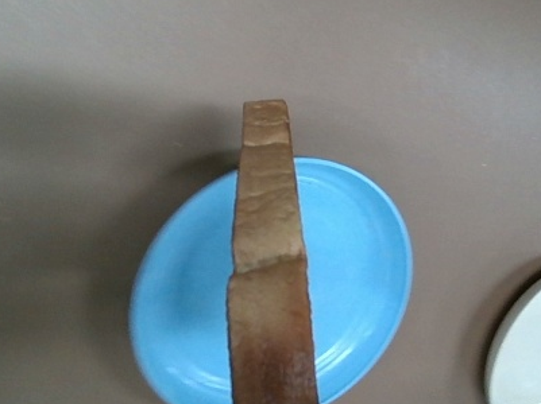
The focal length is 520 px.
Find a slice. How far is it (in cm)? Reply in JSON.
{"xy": [271, 287], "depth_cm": 11.4}
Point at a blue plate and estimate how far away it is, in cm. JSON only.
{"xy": [343, 274], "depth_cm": 39.5}
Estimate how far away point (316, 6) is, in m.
0.332
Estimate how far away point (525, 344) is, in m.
0.511
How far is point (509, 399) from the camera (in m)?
0.519
